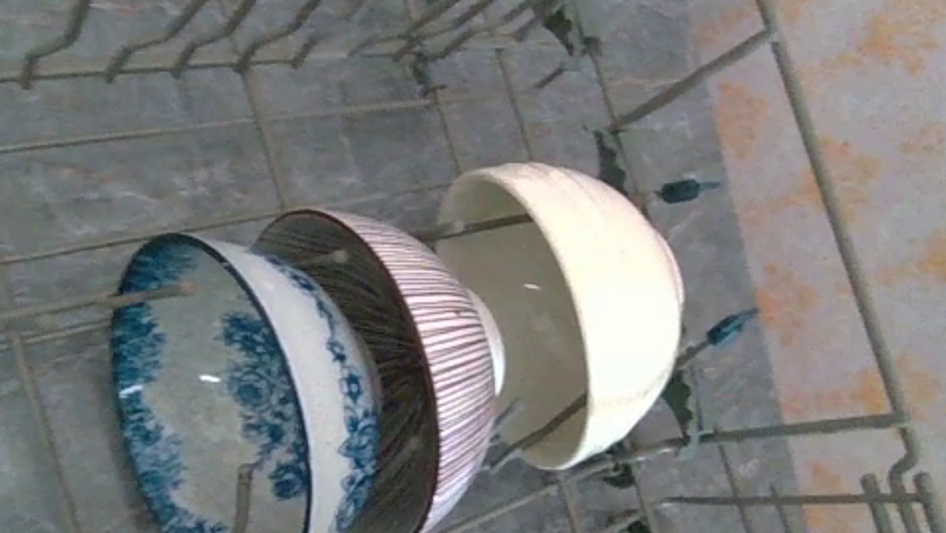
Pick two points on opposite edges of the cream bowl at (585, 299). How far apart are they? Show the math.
Real span: about 10.1 cm
Edges: (529, 164), (611, 444)
Span in the image = sqrt((611 - 529)^2 + (444 - 164)^2) = 292 px
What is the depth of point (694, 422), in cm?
33.7
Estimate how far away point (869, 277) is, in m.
0.494
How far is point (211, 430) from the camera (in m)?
0.290
